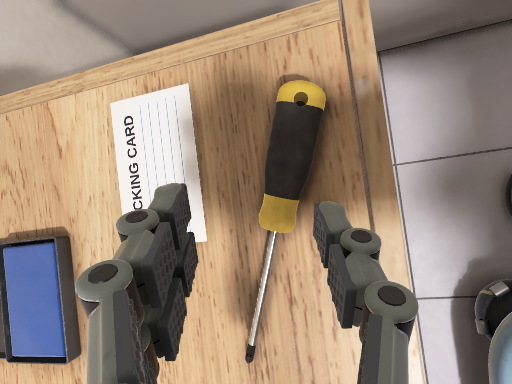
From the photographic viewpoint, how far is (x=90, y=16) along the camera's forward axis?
63.9 centimetres

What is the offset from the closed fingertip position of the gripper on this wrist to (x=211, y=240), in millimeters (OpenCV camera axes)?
(-34, 21, 105)

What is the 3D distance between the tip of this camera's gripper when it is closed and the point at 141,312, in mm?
62

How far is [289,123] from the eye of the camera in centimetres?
20.1

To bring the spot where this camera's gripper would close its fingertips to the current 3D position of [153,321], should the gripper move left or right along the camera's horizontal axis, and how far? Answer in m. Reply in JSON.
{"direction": "left", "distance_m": 0.033}

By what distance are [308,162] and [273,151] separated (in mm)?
24

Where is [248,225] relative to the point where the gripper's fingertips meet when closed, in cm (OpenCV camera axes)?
(-0.4, 0.8, 9.7)

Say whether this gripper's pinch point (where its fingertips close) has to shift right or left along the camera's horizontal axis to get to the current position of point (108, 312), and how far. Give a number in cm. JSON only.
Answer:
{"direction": "left", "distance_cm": 3.5}

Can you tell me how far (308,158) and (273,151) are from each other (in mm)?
23

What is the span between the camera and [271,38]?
9.37 inches

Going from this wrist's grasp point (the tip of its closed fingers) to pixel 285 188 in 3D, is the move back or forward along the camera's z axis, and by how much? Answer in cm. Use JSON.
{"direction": "forward", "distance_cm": 6.3}

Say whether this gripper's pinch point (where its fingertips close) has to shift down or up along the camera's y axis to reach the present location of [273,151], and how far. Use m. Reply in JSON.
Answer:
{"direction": "up", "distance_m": 0.044}

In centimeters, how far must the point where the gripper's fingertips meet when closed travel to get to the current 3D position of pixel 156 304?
5.7

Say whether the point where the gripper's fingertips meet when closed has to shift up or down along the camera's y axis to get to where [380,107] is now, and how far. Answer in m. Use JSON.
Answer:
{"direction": "up", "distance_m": 0.076}

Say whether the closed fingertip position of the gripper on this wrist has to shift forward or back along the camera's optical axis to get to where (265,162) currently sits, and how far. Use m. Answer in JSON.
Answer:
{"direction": "forward", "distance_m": 0.071}

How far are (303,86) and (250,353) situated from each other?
7.48 inches

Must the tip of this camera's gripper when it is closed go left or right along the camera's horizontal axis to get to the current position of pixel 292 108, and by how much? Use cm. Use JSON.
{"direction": "right", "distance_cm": 2.4}

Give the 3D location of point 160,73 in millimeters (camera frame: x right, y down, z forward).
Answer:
(-80, -99, 264)

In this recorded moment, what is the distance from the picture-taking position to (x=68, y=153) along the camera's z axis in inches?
11.46

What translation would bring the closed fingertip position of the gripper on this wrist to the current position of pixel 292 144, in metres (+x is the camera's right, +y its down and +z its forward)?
(0.025, -0.048, 0.058)
